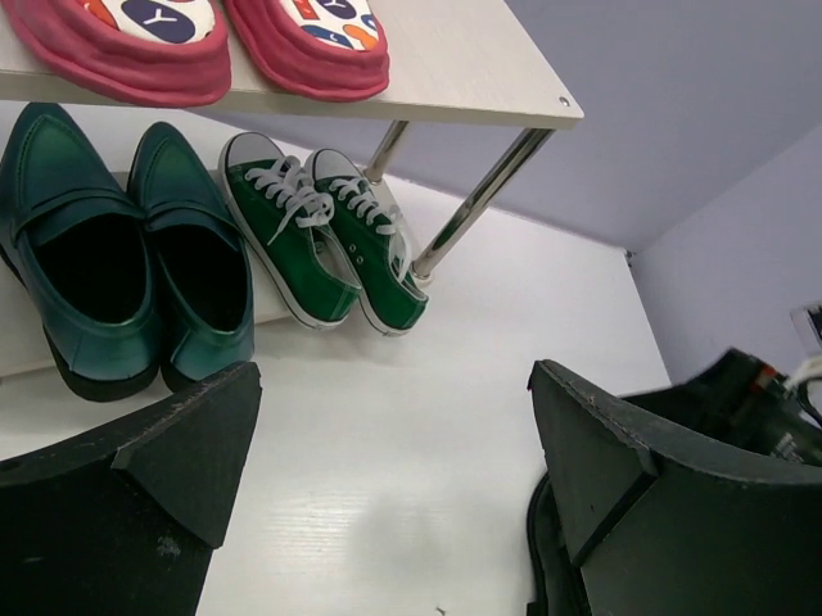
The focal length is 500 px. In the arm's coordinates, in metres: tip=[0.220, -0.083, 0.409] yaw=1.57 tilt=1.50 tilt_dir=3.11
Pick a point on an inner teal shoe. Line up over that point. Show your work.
Inner teal shoe: at (72, 244)
Where the gripper would land: (204, 563)
Offset right in the picture ≈ -0.162 m
Offset up in the picture ≈ 0.196 m
Picture right, in the arm's axes = (cos(yaw), sin(yaw)) = (cos(1.57), sin(1.57)) = (0.001, 1.000)
Picture up, in the arm's axes = (-sin(yaw), cos(yaw)) = (-1.000, 0.001)
Move = offset right * picture right + offset up * picture up = -0.162 * (0.001, 1.000) + 0.196 * (-1.000, 0.001) = (-0.196, -0.162) m
Target = tip + move = (0.220, -0.083) + (-0.196, -0.162) = (0.024, -0.245) m
Distance to move = sqrt((-0.196)^2 + (-0.162)^2) = 0.254 m
Lined up before the move (within 0.02 m)? 0.254 >= 0.02, so no
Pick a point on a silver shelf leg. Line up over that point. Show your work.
Silver shelf leg: at (529, 141)
Where the gripper would land: (204, 563)
Offset right in the picture ≈ 0.180 m
Offset up in the picture ≈ 0.335 m
Picture right, in the arm's axes = (cos(yaw), sin(yaw)) = (cos(1.57), sin(1.57)) = (0.001, 1.000)
Picture up, in the arm's axes = (-sin(yaw), cos(yaw)) = (-1.000, 0.001)
Move = offset right * picture right + offset up * picture up = 0.180 * (0.001, 1.000) + 0.335 * (-1.000, 0.001) = (-0.335, 0.180) m
Target = tip + move = (0.220, -0.083) + (-0.335, 0.180) = (-0.115, 0.097) m
Distance to move = sqrt((-0.335)^2 + 0.180^2) = 0.380 m
Lined up before the move (within 0.02 m)? 0.380 >= 0.02, so no
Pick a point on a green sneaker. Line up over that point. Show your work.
Green sneaker: at (369, 230)
Where the gripper would land: (204, 563)
Offset right in the picture ≈ 0.085 m
Offset up in the picture ≈ 0.324 m
Picture right, in the arm's axes = (cos(yaw), sin(yaw)) = (cos(1.57), sin(1.57)) = (0.001, 1.000)
Picture up, in the arm's axes = (-sin(yaw), cos(yaw)) = (-1.000, 0.001)
Move = offset right * picture right + offset up * picture up = 0.085 * (0.001, 1.000) + 0.324 * (-1.000, 0.001) = (-0.324, 0.085) m
Target = tip + move = (0.220, -0.083) + (-0.324, 0.085) = (-0.104, 0.002) m
Distance to move = sqrt((-0.324)^2 + 0.085^2) = 0.335 m
Lined up before the move (within 0.02 m)? 0.335 >= 0.02, so no
